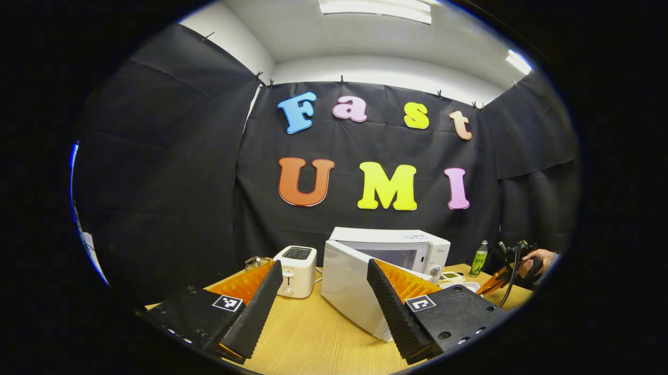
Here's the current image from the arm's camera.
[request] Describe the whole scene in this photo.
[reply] A fisheye view shows a wooden table with a white toaster, a white microwave with its door open, and a green bottle, with two black and orange gripper fingers in the foreground. Behind the table, black cloth hangs with large colorful letters spelling "Fast UMI". A person's hand is visible at the right edge, near a dark device.
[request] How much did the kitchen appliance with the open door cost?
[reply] The photo can't tell.
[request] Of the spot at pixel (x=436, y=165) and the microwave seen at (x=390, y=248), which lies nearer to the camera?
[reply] Closer: the microwave seen at (x=390, y=248)
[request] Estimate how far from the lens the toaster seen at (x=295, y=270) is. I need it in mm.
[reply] Maybe 403 millimetres.
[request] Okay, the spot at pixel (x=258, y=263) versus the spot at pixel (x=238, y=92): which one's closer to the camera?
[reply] The closer one is the spot at pixel (x=258, y=263).
